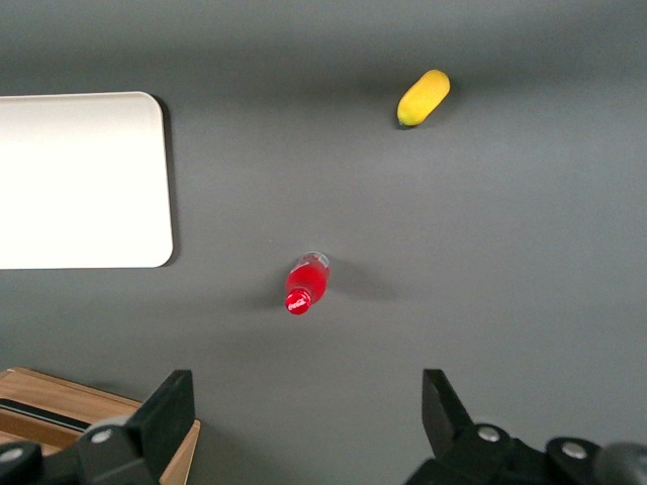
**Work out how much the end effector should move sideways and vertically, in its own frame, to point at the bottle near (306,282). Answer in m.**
0.017 meters left, 0.034 meters down.

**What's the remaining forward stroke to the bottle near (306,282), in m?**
0.311 meters forward.

